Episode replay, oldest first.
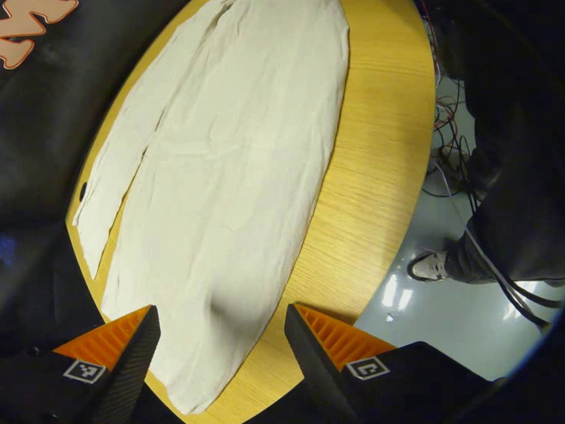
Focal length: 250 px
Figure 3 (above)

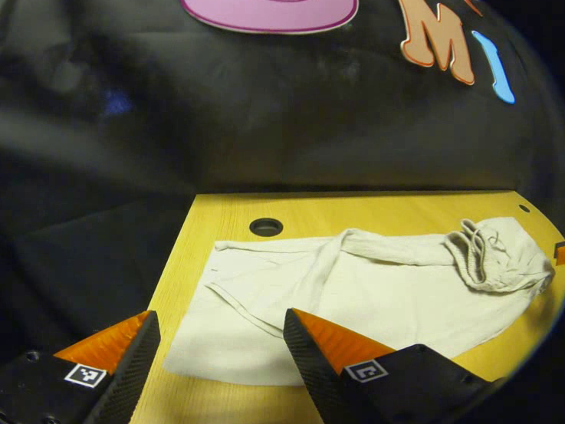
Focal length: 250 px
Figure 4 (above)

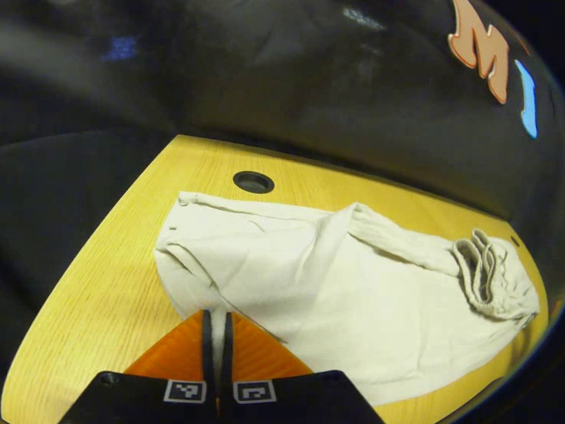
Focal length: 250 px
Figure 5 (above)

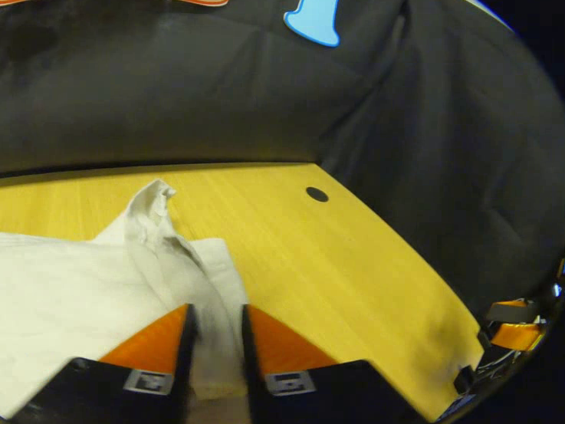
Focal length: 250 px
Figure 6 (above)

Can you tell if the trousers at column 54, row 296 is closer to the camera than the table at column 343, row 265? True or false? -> True
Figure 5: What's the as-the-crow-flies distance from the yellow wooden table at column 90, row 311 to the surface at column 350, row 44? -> 43.7cm
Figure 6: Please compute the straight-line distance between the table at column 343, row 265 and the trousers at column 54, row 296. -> 41.8cm
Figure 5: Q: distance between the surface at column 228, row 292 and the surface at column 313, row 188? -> 23.1cm
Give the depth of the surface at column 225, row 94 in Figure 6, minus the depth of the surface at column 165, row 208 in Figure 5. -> 12.4cm
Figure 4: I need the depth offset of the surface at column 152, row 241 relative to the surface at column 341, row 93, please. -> 9.9cm
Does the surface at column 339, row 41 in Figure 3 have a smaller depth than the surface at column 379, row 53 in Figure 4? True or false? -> True
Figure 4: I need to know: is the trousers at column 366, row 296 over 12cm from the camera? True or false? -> True
